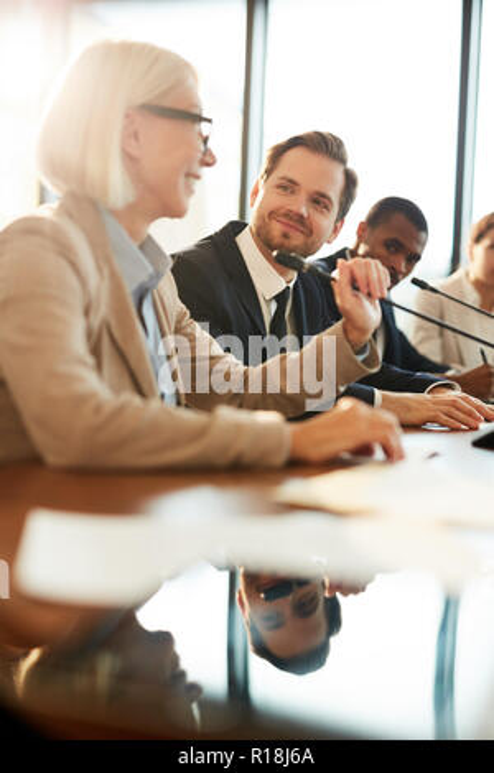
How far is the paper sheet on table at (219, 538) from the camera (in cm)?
68.6
